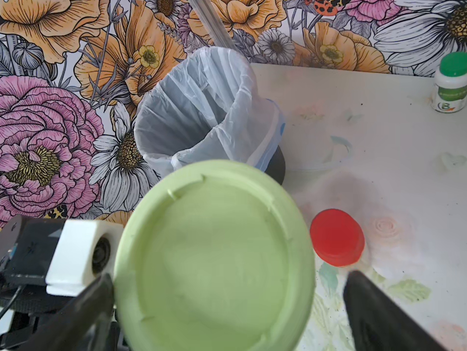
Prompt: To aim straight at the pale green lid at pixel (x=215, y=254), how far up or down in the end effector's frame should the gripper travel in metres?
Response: 0.009 m up.

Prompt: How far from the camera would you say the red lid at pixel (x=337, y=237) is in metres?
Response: 0.341 m.

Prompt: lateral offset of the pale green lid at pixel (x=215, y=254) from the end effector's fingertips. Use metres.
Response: 0.006 m to the left.

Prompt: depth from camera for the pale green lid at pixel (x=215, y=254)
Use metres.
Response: 0.095 m.

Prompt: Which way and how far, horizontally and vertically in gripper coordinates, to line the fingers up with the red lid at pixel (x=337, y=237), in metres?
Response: 0.147 m to the right / 0.175 m down.

